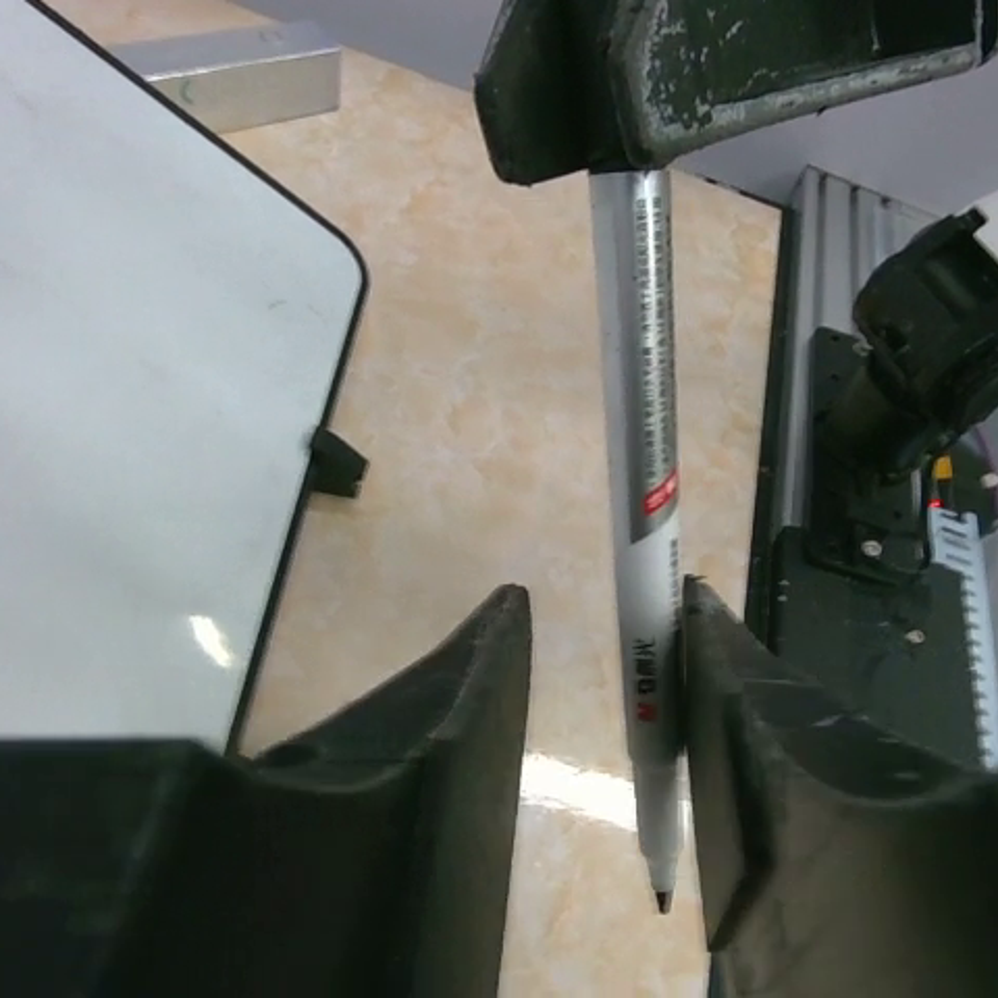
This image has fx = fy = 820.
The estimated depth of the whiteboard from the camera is thirty-three centimetres.
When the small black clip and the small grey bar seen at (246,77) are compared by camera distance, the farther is the small grey bar.
